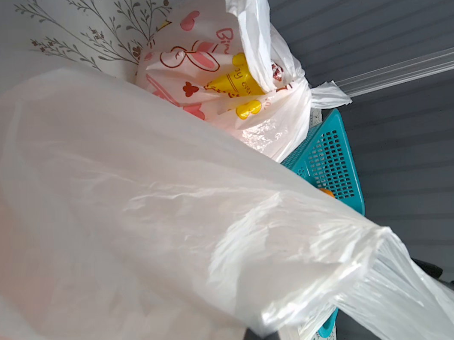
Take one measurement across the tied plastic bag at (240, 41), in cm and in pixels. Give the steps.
Actual size: about 17.9 cm
Edge pixels: (176, 6), (304, 76)
Apparent size = sqrt((304 - 176)^2 + (76 - 6)^2) = 146 px
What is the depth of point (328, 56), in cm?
67.9
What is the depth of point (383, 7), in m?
0.524
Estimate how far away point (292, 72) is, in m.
0.323
